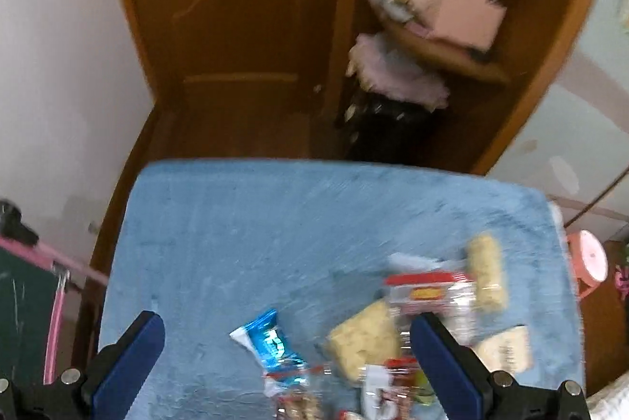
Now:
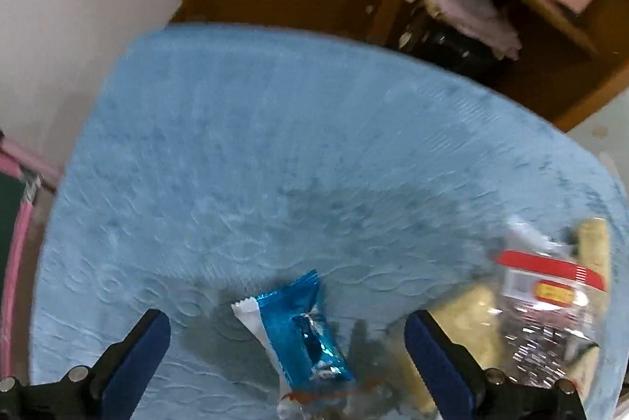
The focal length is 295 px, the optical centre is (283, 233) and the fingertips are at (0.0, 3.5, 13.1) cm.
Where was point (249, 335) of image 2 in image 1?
[243, 348]
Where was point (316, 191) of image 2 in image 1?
[271, 264]
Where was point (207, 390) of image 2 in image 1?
[222, 387]
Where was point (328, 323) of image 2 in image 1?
[286, 338]
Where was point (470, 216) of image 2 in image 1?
[372, 260]
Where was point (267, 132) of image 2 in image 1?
[238, 233]
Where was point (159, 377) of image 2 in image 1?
[191, 384]
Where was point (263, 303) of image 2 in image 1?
[248, 329]
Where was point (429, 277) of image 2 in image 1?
[344, 303]
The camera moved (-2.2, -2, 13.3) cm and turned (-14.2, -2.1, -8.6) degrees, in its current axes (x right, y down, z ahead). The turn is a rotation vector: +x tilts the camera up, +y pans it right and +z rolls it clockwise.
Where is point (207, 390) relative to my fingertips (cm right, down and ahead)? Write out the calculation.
In image 1: (222, 387)
Lens distortion: large, but it mostly cancels out here
Corrected for the turn = (222, 387) rotated by (14.2, 2.1, 8.6) degrees = (223, 294)
Shift in y = 294 − 390 = -96 px
Pixels from centre = 294 − 233 = 61 px
Depth = (focal length × move down − pixels from centre × move ahead) ÷ shift = (295 × (-2) − 61 × 13.3) ÷ (-96) = (-590 − 811.3) ÷ (-96) = -1401.3 ÷ (-96) = 14.6 cm
Right of the camera ≈ -4.2 cm
Down from the camera ≈ 8.9 cm
From the fingertips = (right, down, depth) − fingertips = (-4.2, 8.9, 14.6) − (0.0, 3.5, 13.1) = (-4.2, 5.4, 1.5) cm
Between the fingers? no
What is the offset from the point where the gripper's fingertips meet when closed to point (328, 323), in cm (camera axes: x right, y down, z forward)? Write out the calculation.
In image 1: (286, 338)
Lens distortion: small
Corrected for the turn = (286, 338) rotated by (14.2, 2.1, 8.6) degrees = (287, 261)
Shift in y = 261 − 323 = -62 px
Pixels from centre = 261 − 233 = 28 px
Depth = (focal length × move down − pixels from centre × move ahead) ÷ shift = (295 × (-2) − 28 × 13.3) ÷ (-62) = (-590 − 372.4) ÷ (-62) = -962.4 ÷ (-62) = 15.5 cm
Right of the camera ≈ 2.5 cm
Down from the camera ≈ 4.9 cm
From the fingertips = (right, down, depth) − fingertips = (2.5, 4.9, 15.5) − (0.0, 3.5, 13.1) = (2.5, 1.4, 2.4) cm
Between the fingers? no
